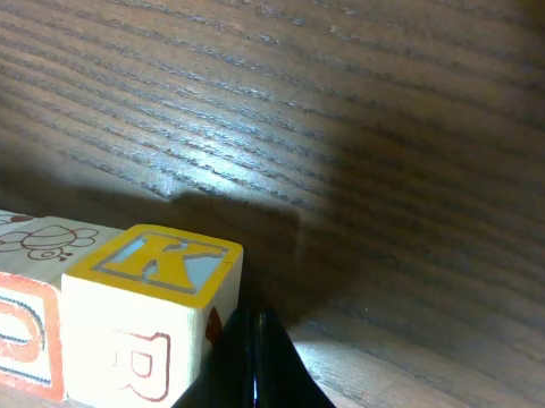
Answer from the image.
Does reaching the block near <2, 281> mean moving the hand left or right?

left

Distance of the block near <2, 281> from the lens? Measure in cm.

7.8

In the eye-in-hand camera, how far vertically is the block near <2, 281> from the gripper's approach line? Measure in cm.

up by 2.3

